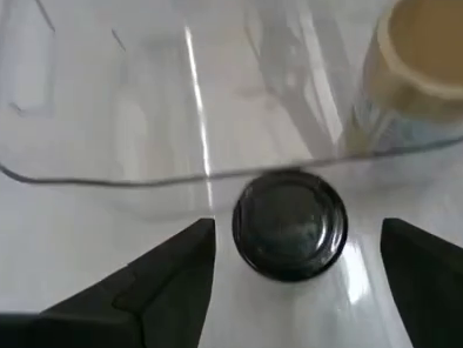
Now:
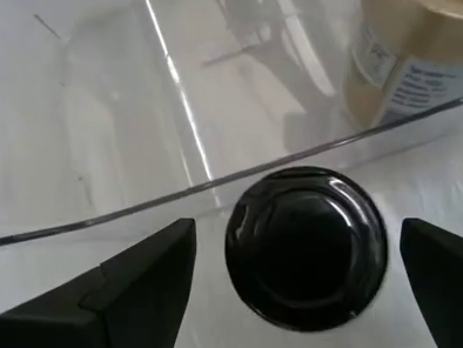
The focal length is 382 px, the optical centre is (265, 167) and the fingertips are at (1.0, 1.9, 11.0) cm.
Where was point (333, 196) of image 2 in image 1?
[313, 194]
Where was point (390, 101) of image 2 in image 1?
[375, 144]
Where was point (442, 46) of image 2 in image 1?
[416, 108]
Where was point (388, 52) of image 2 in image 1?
[375, 107]
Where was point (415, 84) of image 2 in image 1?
[394, 133]
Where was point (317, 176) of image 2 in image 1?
[305, 178]
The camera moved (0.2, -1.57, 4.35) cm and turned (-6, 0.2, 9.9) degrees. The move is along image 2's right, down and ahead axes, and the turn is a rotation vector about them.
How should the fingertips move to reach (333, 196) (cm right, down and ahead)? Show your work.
In image 1: (313, 194)
Lens distortion: small
With the camera's turn undone = (313, 194) rotated by (6, -0.2, -9.9) degrees = (312, 146)
Disparity in y = 146 - 196 = -50 px
Pixels from centre = 146 - 167 = -21 px
Depth = (focal length * move down - pixels from centre * move ahead) / disparity = (382 * (-1.57) - (-21) * 4.35) / (-50) = (-599.74 - (-91.35)) / (-50) = -508.39 / (-50) = 10.2 cm
Right of the camera = (x - centre x) * depth / focal length = (333 - 265) * 10.2 / 382 = 1.8 cm
Down from the camera = (y - centre y) * depth / focal length = (196 - 167) * 10.2 / 382 = 0.8 cm
Offset = (right, down, depth) - fingertips = (1.8, 0.8, 10.2) - (1.0, 1.9, 11.0) = (0.8, -1.1, -0.8) cm
Between the fingers? maybe
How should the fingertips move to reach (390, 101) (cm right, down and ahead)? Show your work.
In image 1: (375, 144)
Lens distortion: small
With the camera's turn undone = (375, 144) rotated by (6, -0.2, -9.9) degrees = (366, 85)
Disparity in x = 366 - 390 = -24 px
Pixels from centre = 366 - 265 = 101 px
Depth = (focal length * move right - pixels from centre * move ahead) / disparity = (382 * 0.2 - 101 * 4.35) / (-24) = (76.4 - 439.35) / (-24) = -362.95 / (-24) = 15.1 cm
Right of the camera = (x - centre x) * depth / focal length = (390 - 265) * 15.1 / 382 = 4.9 cm
Down from the camera = (y - centre y) * depth / focal length = (101 - 167) * 15.1 / 382 = -2.6 cm
Offset = (right, down, depth) - fingertips = (4.9, -2.6, 15.1) - (1.0, 1.9, 11.0) = (3.9, -4.5, 4.1) cm
Between the fingers? no
